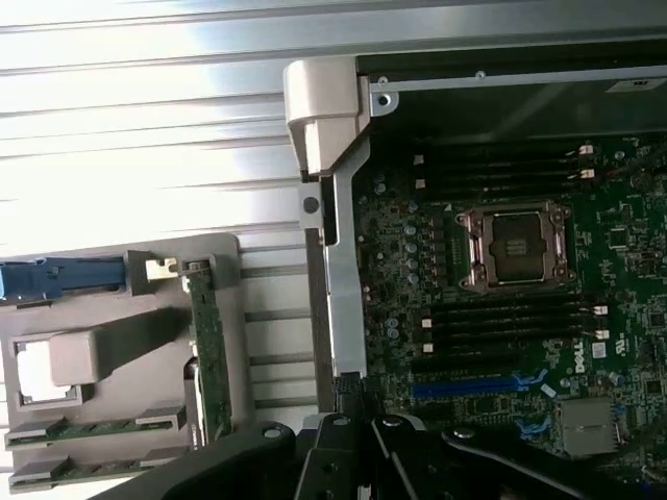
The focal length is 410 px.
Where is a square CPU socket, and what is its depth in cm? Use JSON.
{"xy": [517, 240], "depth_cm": 35.3}
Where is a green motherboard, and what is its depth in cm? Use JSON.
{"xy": [513, 259], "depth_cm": 35.3}
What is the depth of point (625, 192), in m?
0.358
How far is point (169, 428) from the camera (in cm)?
34.0
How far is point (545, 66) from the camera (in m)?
0.214
